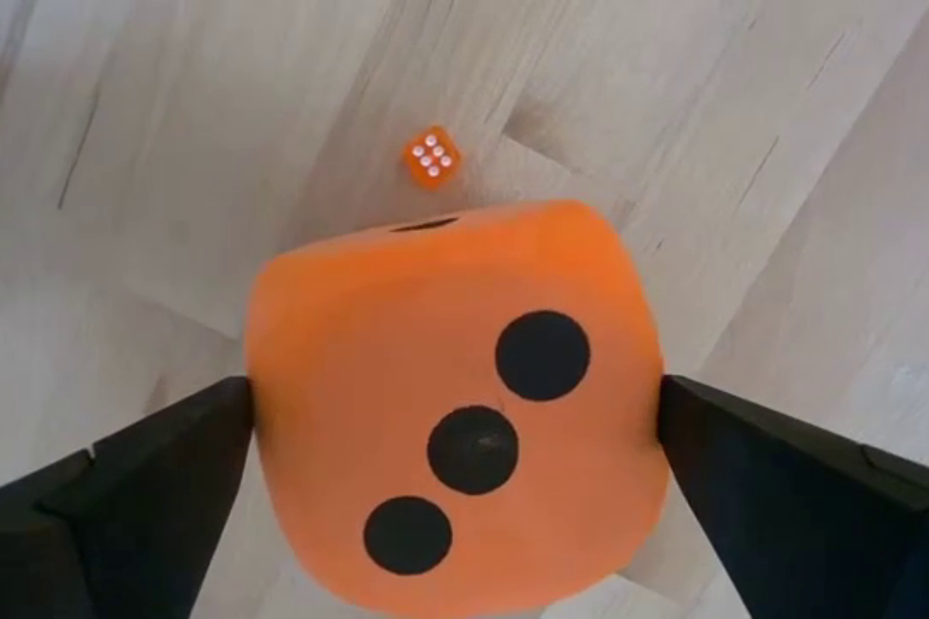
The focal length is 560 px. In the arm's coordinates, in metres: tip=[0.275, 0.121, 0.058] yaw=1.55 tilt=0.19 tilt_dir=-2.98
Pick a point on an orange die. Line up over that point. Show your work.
Orange die: at (455, 439)
Spot straight below the gripper: (464, 404)
Gap right in the image ≈ -0.002 m
Gap up in the image ≈ -0.004 m
Image right, in the arm's axes = (cos(yaw), sin(yaw)) = (cos(1.55), sin(1.55)) = (0.021, 1.000)
Image up, in the arm's axes = (-sin(yaw), cos(yaw)) = (-1.000, 0.021)
Move = gap right × image right + gap up × image up = -0.002 × (0.021, 1.000) + (-0.004) × (-1.000, 0.021) = (0.004, -0.002) m
New position = tip + move = (0.275, 0.121) + (0.004, -0.002) = (0.279, 0.119) m
Length of the move = √(0.004² + (-0.002)²) = 0.004 m
Already lined up (within 0.02 m)? 0.004 < 0.02, so yes
